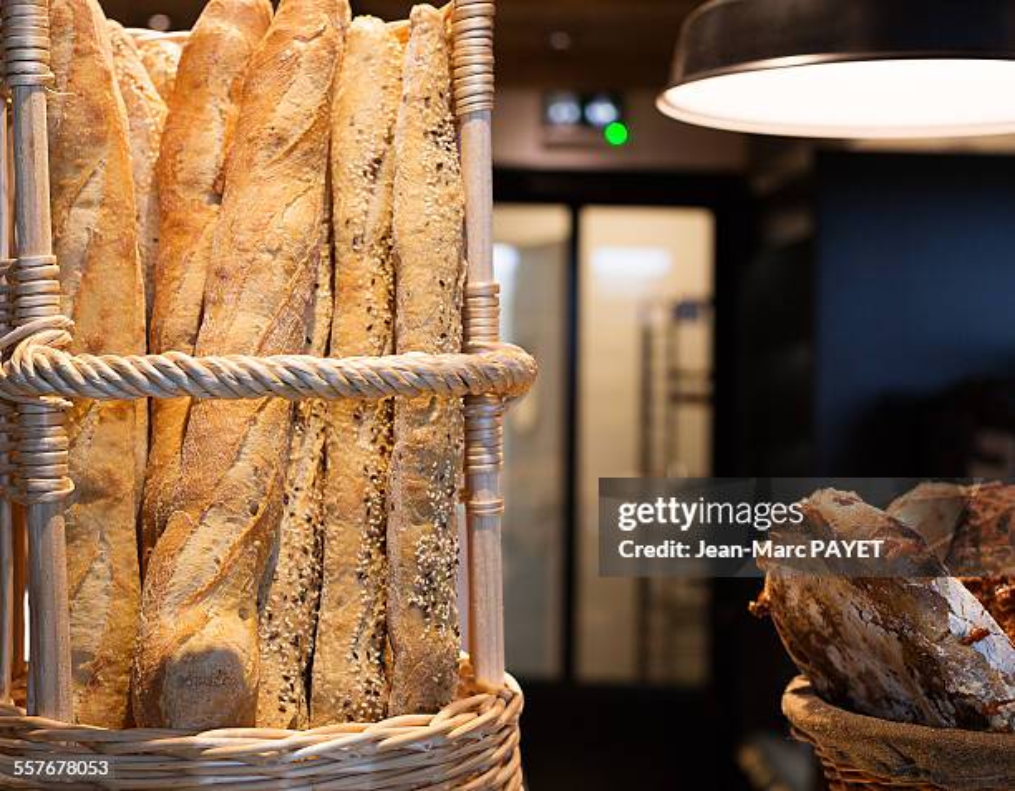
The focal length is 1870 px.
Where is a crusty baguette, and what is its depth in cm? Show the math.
Position in the image: (357, 420)
Edges: (347, 718), (367, 17)
Apparent span = √((367 - 347)² + (718 - 17)²) = 701 px
Actual span ≈ 49.0 cm
Depth = focal length · actual span / apparent span = 1870 · 49.0 / 701 = 130.7 cm
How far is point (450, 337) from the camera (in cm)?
129.7
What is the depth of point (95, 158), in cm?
130.0
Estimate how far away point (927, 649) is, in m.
1.25
